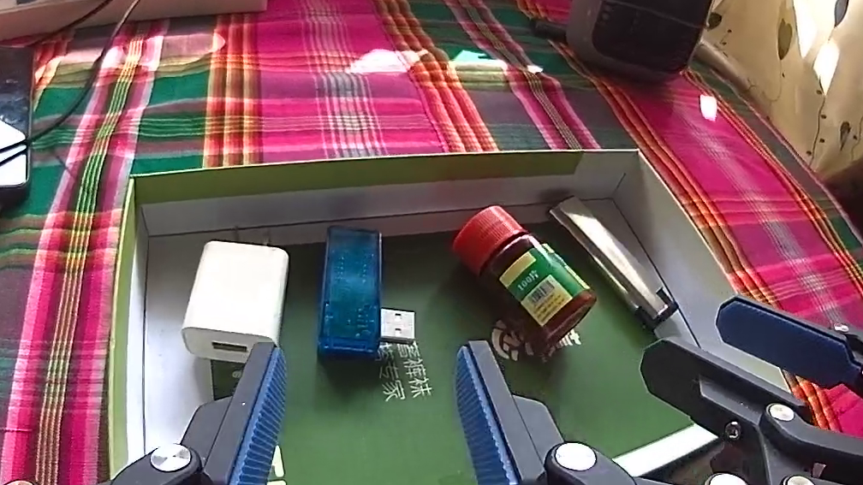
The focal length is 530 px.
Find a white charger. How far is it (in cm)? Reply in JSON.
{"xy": [232, 303], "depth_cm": 17.5}
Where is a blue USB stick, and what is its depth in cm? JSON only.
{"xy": [349, 294], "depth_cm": 18.9}
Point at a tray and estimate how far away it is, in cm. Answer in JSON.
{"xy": [129, 290], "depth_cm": 16.9}
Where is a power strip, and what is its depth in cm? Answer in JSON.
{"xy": [166, 2], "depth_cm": 34.9}
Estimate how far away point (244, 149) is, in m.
0.262
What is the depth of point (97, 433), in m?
0.155
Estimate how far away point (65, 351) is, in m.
0.174
